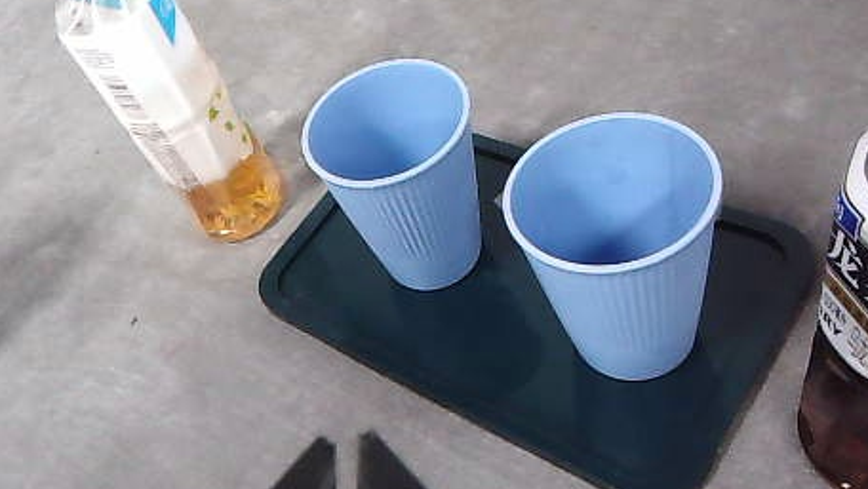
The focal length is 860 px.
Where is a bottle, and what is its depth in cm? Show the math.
Pixel: (122, 23)
Endpoints: (111, 107), (199, 44)
Apparent size = √((199 − 111)² + (107 − 44)²) = 108 px
Physical size ≈ 5.9 cm
Depth = focal length × physical size / apparent size = 860 × 5.9 / 108 = 47.0 cm
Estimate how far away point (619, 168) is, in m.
0.381
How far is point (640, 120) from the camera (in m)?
0.360
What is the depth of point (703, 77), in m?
0.504
